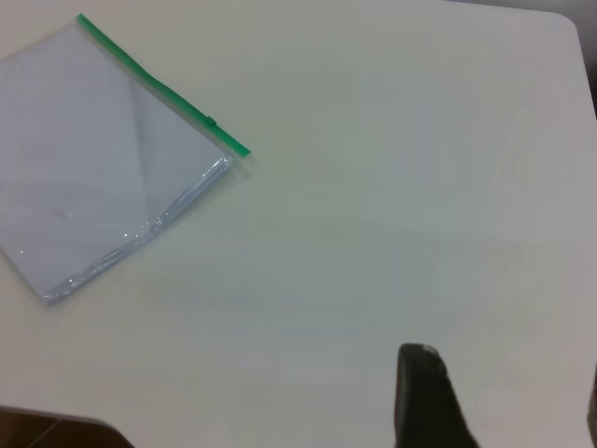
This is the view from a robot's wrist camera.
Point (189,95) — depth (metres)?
0.65 metres
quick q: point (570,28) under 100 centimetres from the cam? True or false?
true
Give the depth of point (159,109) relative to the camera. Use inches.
25 inches
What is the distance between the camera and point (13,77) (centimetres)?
66 centimetres
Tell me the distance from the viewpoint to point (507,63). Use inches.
27 inches
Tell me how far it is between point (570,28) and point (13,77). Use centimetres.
68 centimetres
